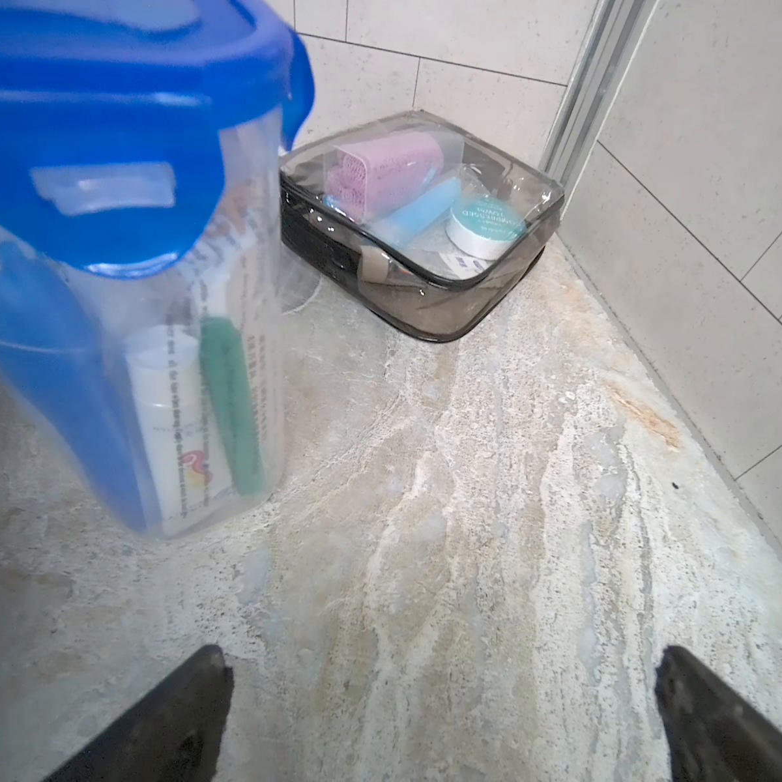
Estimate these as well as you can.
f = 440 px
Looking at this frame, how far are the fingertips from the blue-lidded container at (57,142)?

The blue-lidded container is 106 millimeters away.

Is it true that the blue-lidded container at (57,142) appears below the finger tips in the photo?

No.

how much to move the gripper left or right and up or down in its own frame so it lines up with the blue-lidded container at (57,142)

It's 51 millimeters to the left and 92 millimeters up.

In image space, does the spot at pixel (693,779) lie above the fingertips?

No.

